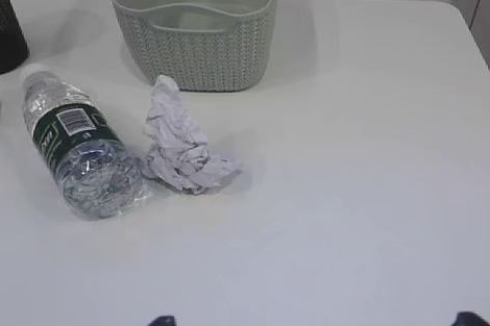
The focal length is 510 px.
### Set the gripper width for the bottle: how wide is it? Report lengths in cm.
5.6 cm

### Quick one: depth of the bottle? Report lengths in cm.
38.7 cm

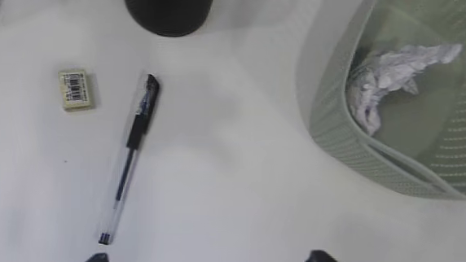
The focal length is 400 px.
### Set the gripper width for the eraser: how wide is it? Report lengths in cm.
2.4 cm

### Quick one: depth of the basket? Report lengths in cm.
30.1 cm

